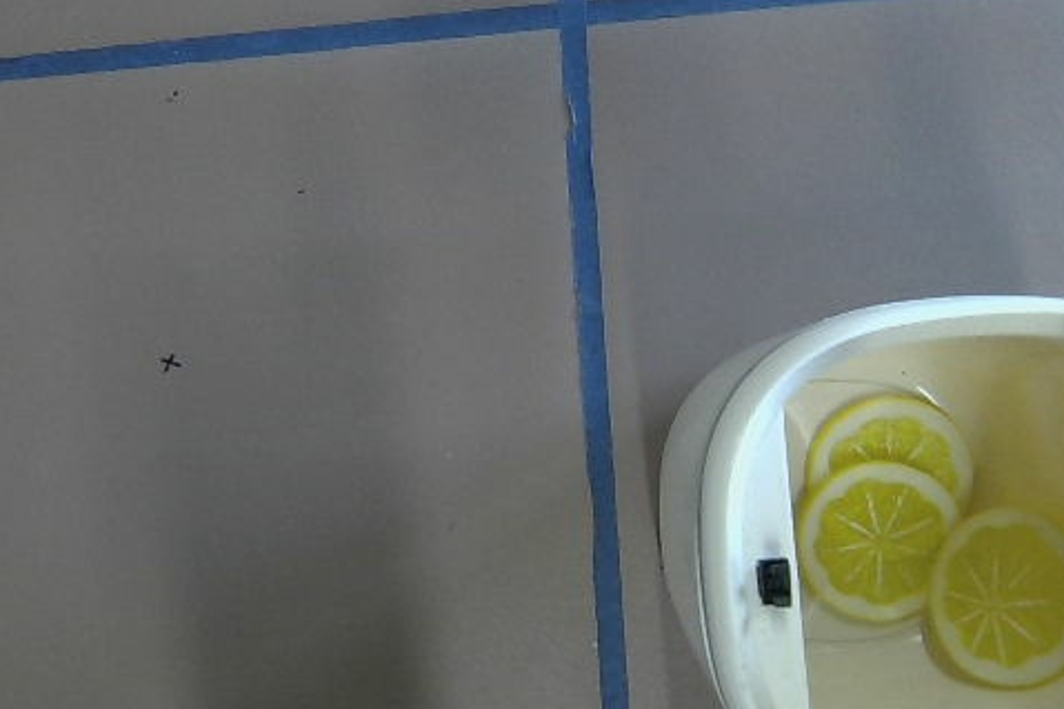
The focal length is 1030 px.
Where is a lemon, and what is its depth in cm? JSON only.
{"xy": [874, 525], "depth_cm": 37.6}
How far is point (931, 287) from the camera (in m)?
0.385
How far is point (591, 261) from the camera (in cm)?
39.6
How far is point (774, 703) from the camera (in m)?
0.258
